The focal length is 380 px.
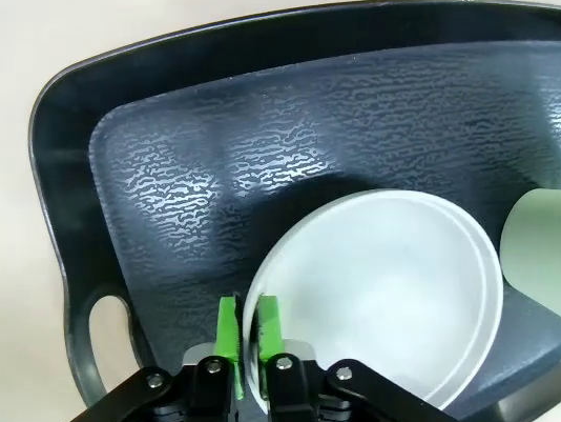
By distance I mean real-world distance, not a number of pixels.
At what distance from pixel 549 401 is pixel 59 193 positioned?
0.35m

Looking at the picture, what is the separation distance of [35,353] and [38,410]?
0.150 feet

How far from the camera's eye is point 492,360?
0.22 metres

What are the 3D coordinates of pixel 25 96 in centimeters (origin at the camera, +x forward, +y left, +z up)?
(15.4, 12.6, 5.7)

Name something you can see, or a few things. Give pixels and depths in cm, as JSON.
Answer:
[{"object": "whitish grey bowl", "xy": [379, 292], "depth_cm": 17.6}]

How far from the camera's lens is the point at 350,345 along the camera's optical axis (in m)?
0.18

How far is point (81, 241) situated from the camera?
15.4 centimetres

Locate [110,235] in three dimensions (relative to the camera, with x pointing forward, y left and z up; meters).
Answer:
(0.169, 0.081, -0.011)

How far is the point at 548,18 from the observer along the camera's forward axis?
0.17 m

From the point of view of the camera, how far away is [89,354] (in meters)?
0.15

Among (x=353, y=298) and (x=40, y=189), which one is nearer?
(x=40, y=189)

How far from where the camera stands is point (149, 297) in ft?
0.58

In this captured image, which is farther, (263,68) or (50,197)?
(263,68)

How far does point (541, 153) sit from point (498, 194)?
0.05 metres

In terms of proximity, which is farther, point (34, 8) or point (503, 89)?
point (503, 89)

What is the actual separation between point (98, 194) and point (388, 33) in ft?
0.52

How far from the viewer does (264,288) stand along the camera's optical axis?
0.15 m

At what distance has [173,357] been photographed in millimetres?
184
